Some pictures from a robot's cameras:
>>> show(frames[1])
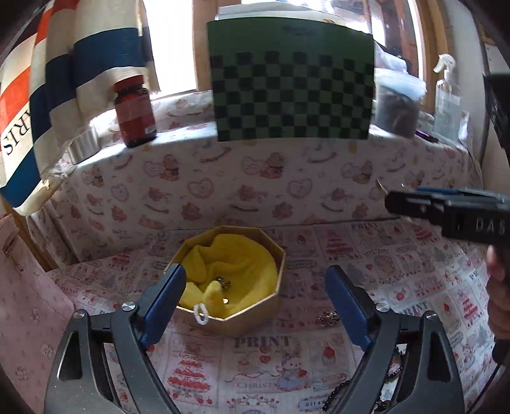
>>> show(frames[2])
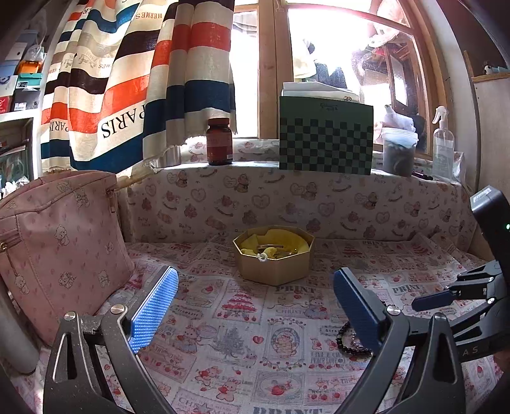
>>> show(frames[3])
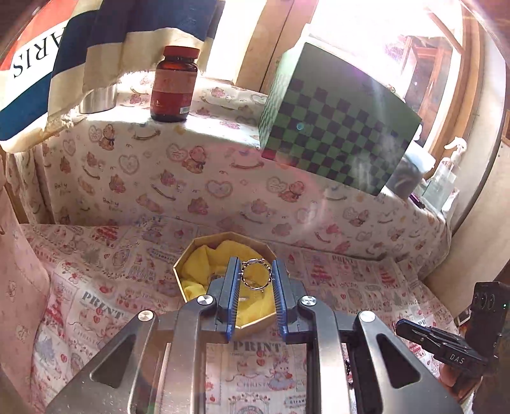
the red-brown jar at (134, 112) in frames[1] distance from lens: 0.203 m
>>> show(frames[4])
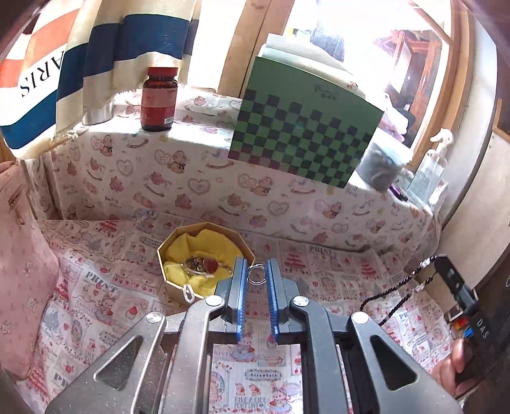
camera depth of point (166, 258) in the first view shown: 0.254 m
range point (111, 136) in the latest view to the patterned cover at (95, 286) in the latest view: 0.224 m
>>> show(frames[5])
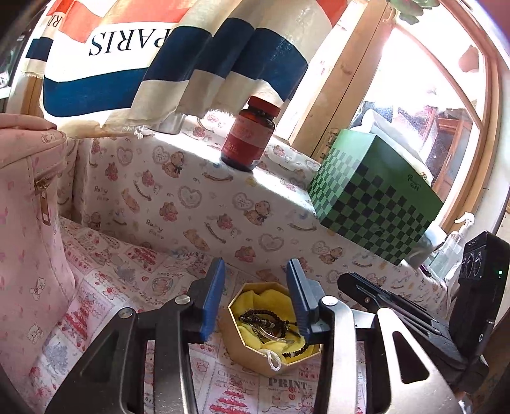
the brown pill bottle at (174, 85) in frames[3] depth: 0.184 m
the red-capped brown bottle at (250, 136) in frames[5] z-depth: 0.244 m
